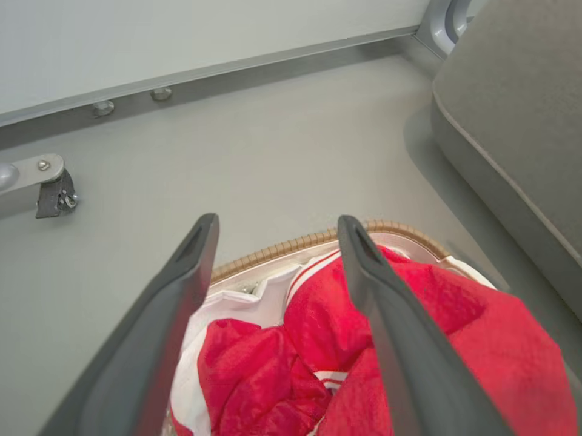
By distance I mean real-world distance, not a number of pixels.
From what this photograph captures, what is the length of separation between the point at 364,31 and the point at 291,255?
0.516 metres

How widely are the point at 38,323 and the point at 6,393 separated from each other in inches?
3.11

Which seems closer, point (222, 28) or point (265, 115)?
point (222, 28)

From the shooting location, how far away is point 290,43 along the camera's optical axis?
515mm

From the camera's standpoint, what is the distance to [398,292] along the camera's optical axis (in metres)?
0.079

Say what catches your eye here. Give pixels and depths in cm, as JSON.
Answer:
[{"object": "clothing", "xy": [317, 321], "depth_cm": 26.1}]

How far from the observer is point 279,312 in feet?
0.954

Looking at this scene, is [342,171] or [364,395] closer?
[364,395]

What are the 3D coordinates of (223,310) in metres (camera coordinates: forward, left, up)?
(0.273, 0.062, -0.087)

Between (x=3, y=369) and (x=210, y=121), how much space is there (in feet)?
1.490

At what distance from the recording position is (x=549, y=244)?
0.370 m

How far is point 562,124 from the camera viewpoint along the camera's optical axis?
309 millimetres

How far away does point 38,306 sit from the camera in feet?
1.137

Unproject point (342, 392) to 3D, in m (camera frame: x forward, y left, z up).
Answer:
(0.202, -0.035, -0.117)

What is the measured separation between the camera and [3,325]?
331 mm

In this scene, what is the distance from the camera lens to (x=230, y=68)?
50.0 centimetres

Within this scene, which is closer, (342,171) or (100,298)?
(100,298)

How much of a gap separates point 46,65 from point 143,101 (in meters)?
0.177
